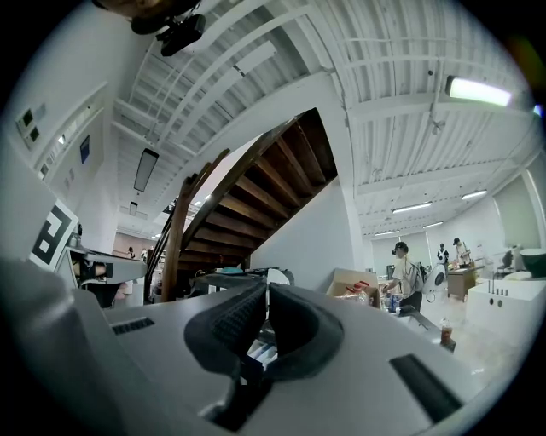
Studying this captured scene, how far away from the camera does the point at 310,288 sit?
1.69 meters

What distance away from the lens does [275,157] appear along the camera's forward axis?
1.25m

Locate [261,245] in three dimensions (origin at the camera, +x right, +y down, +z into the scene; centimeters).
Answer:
(-15.1, 45.6, 229.6)

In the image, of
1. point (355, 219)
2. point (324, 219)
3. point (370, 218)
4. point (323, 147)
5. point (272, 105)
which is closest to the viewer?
point (272, 105)

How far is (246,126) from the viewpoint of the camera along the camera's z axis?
1.02 metres

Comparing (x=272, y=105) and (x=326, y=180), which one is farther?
(x=326, y=180)

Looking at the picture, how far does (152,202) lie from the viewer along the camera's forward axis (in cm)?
268.6

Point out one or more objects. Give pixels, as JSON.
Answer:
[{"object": "white scoop", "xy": [278, 276]}]

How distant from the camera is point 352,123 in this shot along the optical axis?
89.7 centimetres

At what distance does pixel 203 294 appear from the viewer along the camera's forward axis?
84.2 cm

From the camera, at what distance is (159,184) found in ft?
6.75

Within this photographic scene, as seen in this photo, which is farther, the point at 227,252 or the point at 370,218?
the point at 370,218

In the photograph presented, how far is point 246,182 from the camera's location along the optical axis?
4.296 feet

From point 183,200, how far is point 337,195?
7.433 feet

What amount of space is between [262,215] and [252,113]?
126.4cm

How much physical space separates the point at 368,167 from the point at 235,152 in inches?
80.28

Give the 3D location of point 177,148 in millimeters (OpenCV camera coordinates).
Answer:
(-1253, -986, 1397)

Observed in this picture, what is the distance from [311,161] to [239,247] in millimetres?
1732
